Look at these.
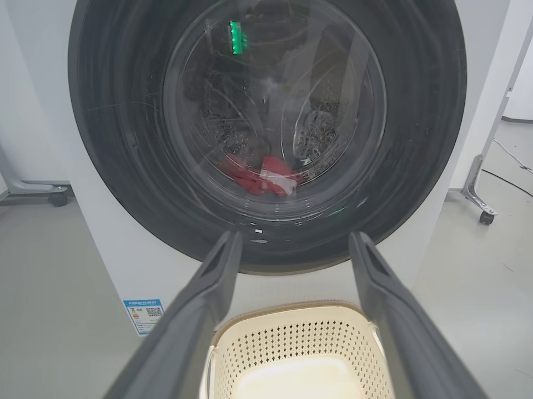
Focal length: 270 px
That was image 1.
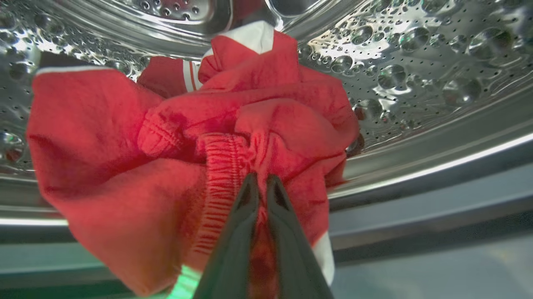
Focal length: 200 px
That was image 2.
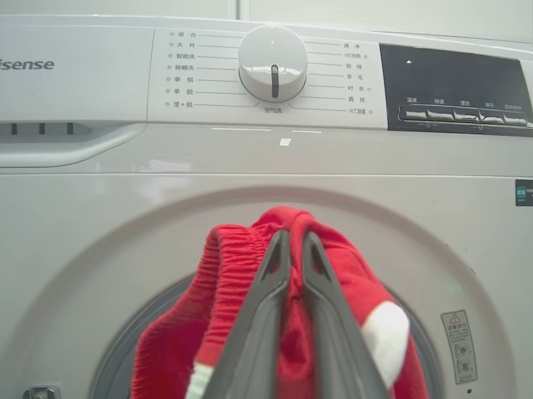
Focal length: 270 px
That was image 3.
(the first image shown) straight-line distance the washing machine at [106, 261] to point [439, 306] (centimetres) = 72.8
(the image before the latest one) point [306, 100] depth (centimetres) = 12.8
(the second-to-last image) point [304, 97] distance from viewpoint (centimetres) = 12.8
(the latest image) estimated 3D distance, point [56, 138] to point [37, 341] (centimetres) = 15.5
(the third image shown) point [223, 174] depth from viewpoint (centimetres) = 20.6
